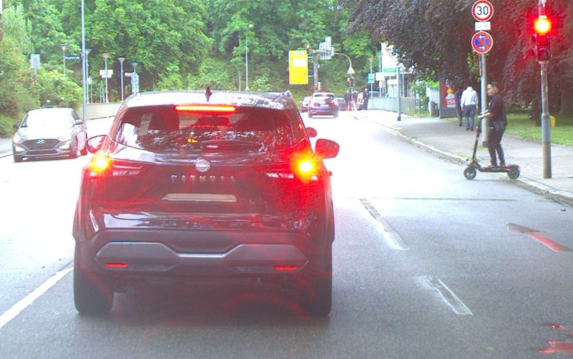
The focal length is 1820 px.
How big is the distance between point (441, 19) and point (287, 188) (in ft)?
177

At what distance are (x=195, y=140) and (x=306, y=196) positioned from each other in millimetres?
832

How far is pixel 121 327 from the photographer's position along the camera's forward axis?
1224cm

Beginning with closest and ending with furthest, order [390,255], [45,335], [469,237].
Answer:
1. [45,335]
2. [390,255]
3. [469,237]

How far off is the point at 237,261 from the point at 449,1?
51.1 metres

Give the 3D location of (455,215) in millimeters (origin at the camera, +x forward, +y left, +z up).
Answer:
(25288, -2351, -501)

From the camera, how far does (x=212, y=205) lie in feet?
39.7

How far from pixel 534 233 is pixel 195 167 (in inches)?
415

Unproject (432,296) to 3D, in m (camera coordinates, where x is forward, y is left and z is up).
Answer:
(14.87, -1.19, -0.94)

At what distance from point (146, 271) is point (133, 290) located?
63cm

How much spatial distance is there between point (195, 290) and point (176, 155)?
100 cm

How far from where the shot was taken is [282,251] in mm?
12056

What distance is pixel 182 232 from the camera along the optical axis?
474 inches

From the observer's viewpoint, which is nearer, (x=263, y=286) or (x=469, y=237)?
(x=263, y=286)

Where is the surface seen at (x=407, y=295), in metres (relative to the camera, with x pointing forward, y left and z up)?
(14.73, -0.98, -0.93)

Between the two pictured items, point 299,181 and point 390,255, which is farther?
point 390,255

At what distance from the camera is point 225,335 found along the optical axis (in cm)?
1203

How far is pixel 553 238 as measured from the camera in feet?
68.3

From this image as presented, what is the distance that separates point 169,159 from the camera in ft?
39.8

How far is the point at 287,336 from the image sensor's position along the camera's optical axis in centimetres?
1211

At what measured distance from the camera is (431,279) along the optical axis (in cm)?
1602

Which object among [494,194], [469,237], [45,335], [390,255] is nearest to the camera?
[45,335]

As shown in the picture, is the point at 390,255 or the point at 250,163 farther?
the point at 390,255
